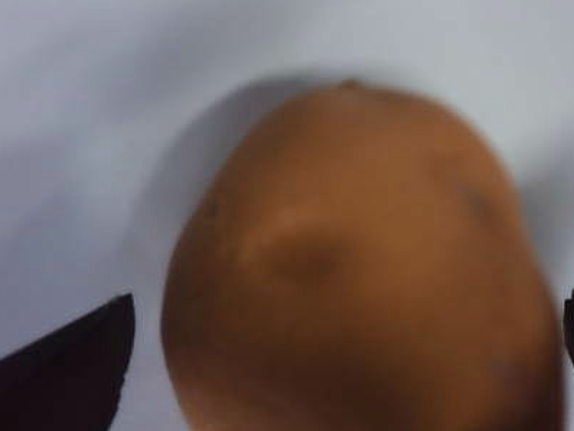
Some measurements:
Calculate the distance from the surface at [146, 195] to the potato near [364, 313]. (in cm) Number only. 7.6
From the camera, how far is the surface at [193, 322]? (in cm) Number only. 12.3
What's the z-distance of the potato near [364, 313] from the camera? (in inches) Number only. 4.4
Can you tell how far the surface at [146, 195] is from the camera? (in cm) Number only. 16.7
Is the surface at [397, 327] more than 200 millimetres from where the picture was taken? nope
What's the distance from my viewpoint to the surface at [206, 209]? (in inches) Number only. 5.2
